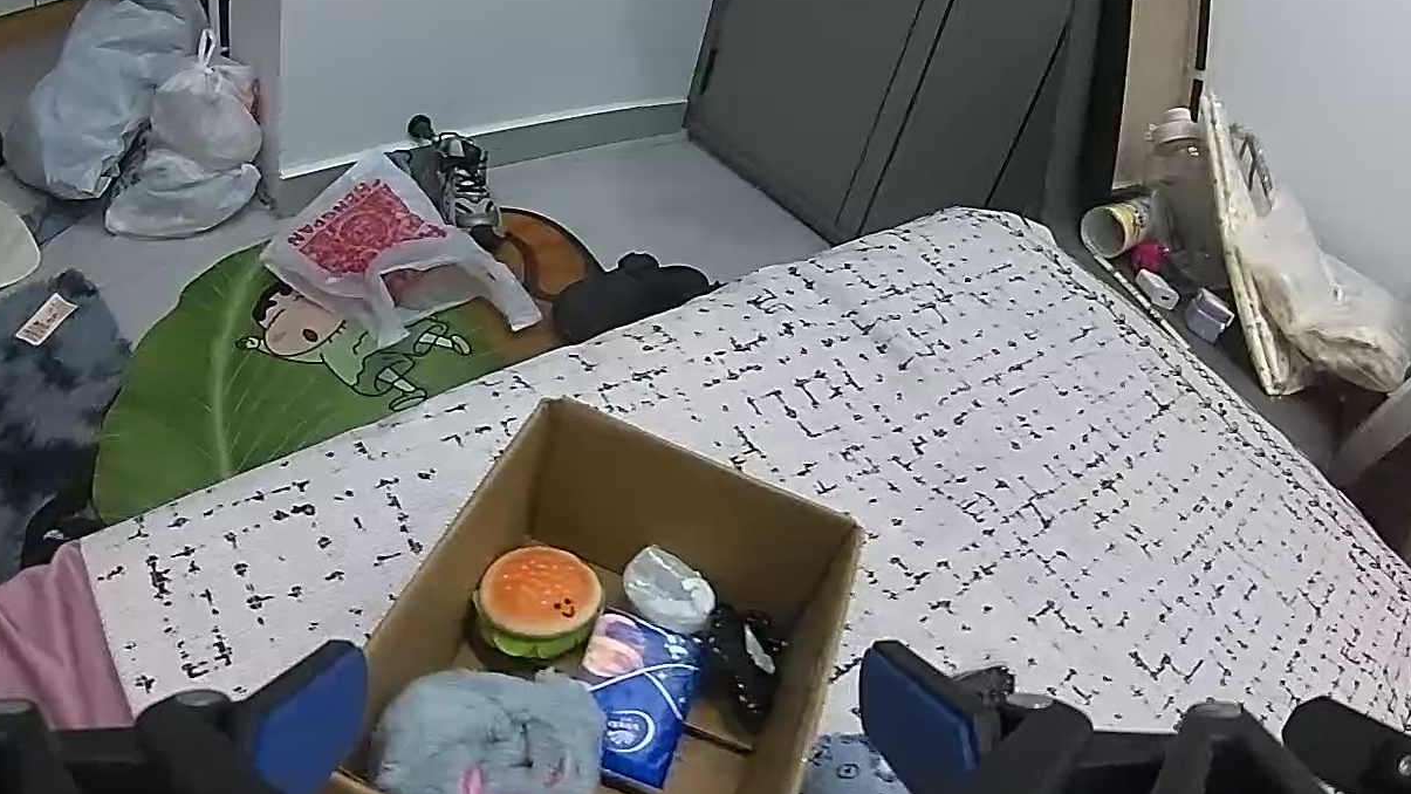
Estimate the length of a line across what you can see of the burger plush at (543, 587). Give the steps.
Physical size ≈ 5.4 cm
Opposite edges: (510, 656), (562, 550)
Size in the image = √((562 − 510)² + (656 − 550)²) = 118 px
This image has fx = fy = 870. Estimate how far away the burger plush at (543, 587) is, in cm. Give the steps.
Depth = focal length × physical size ÷ size in the image = 870 × 5.4 ÷ 118 = 39.8 cm
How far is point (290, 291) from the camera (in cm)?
120.1
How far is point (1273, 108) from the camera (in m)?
0.883
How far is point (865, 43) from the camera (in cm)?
139.8
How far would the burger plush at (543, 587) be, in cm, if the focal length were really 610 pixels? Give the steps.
Depth = focal length × physical size ÷ size in the image = 610 × 5.4 ÷ 118 = 27.9 cm
